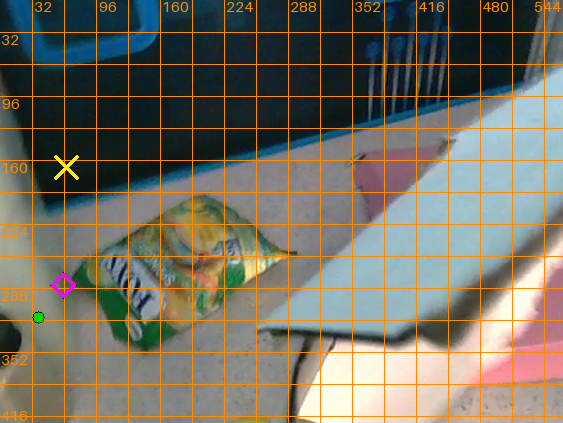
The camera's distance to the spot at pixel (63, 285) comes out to 43 cm.
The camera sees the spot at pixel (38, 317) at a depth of 38 cm.
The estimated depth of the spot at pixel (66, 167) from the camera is 60 cm.
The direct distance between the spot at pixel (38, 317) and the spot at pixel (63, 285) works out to 6 cm.
